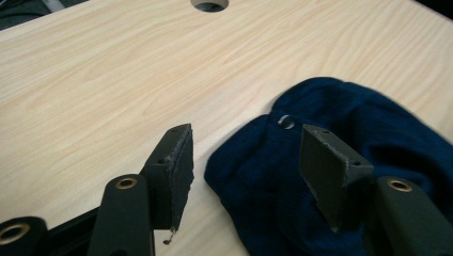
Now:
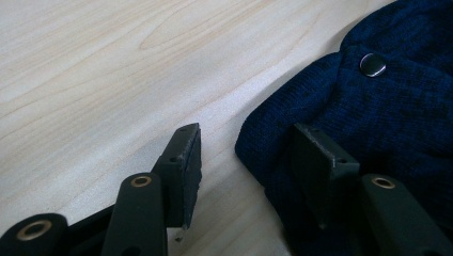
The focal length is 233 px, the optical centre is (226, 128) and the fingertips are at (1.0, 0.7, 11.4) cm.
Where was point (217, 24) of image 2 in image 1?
[194, 96]
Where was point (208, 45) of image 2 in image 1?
[187, 110]
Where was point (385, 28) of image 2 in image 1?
[295, 98]
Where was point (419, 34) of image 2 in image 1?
[315, 102]
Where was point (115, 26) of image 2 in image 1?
[128, 100]
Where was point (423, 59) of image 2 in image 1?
[315, 118]
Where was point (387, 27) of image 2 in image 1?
[297, 97]
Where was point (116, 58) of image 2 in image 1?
[129, 120]
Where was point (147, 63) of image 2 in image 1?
[148, 123]
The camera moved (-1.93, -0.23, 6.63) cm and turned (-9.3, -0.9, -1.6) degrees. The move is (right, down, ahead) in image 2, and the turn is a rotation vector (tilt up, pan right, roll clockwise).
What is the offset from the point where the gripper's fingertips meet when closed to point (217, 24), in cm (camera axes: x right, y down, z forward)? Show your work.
Same point in image 1: (194, 96)
Lens distortion: small
Without the rotation = (194, 96) rotated by (9.3, 0.9, 1.6) degrees = (198, 55)
Shift in y = 55 - 24 = 31 px
Pixels from centre = 55 - 128 = -73 px
Depth = (focal length * move down - pixels from centre * move ahead) / shift = (233 * (-0.23) - (-73) * 6.63) / 31 = (-53.59 - (-483.99)) / 31 = 430.4 / 31 = 13.9 cm
Right of the camera = (x - centre x) * depth / focal length = (217 - 226) * 13.9 / 233 = -0.5 cm
Down from the camera = (y - centre y) * depth / focal length = (24 - 128) * 13.9 / 233 = -6.2 cm
From the fingertips = (right, down, depth) - fingertips = (-0.5, -6.2, 13.9) - (1.0, 0.7, 11.4) = (-1.5, -6.9, 2.5) cm
Would closing now pinch that exact spot? no
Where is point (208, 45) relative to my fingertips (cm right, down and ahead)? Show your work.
Same point in image 1: (187, 110)
Lens distortion: small
Without the rotation = (187, 110) rotated by (9.3, 0.9, 1.6) degrees = (191, 70)
Shift in y = 70 - 45 = 25 px
Pixels from centre = 70 - 128 = -58 px
Depth = (focal length * move down - pixels from centre * move ahead) / shift = (233 * (-0.23) - (-58) * 6.63) / 25 = (-53.59 - (-384.54)) / 25 = 330.95 / 25 = 13.2 cm
Right of the camera = (x - centre x) * depth / focal length = (208 - 226) * 13.2 / 233 = -1.0 cm
Down from the camera = (y - centre y) * depth / focal length = (45 - 128) * 13.2 / 233 = -4.7 cm
From the fingertips = (right, down, depth) - fingertips = (-1.0, -4.7, 13.2) - (1.0, 0.7, 11.4) = (-2.0, -5.4, 1.8) cm
Would closing now pinch that exact spot? no
